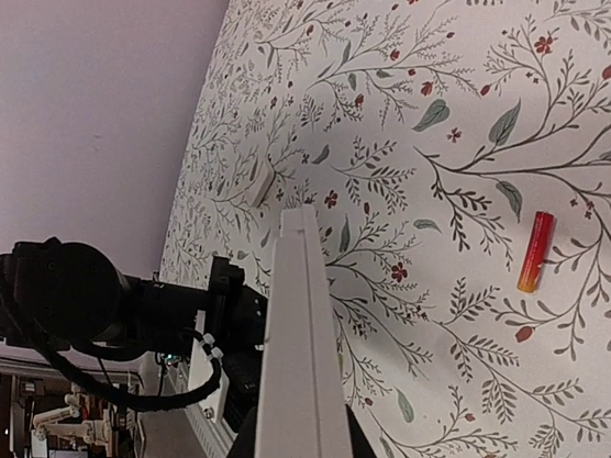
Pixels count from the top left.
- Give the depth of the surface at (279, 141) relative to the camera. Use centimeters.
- About 43.2 centimeters from the camera.
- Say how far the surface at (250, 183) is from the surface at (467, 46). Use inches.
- They're about 12.7 inches apart.
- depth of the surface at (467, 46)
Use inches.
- Its depth is about 9.0 inches.
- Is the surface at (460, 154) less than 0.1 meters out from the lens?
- No
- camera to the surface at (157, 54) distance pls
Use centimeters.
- About 75.7 centimeters.
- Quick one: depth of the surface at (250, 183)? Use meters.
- Close to 0.482 meters.
